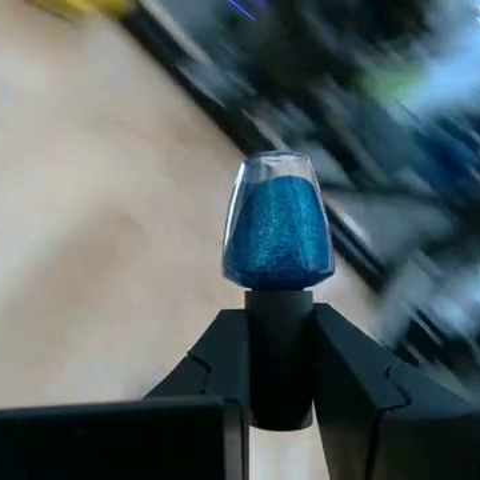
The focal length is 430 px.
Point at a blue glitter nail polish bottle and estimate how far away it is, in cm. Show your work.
Position in the image: (278, 244)
Opposite edges: (227, 223), (326, 219)
Size in pixels = √((326 - 227)² + (223 - 219)²) = 99 px
True size ≈ 2.3 cm
Distance = focal length × true size / size in pixels = 430 × 2.3 / 99 = 10.0 cm
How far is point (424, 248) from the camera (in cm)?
69.5
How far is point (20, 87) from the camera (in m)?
0.358
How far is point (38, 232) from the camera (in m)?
0.293
